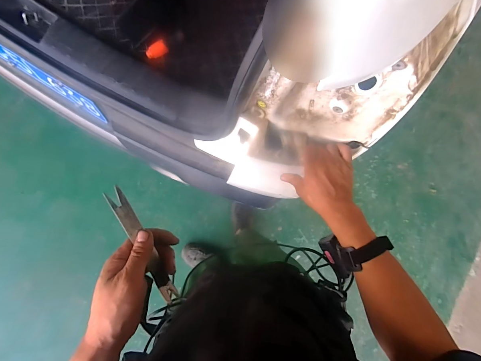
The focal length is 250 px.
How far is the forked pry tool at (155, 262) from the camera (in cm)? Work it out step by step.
Edges: (114, 191), (177, 298)
Actual size parallel to the image plane ≈ 16.6 cm
Size in the image = √((177 − 114)² + (298 − 191)²) = 124 px
Depth = focal length × actual size ÷ size in the image = 250 × 16.6 ÷ 124 = 33.5 cm
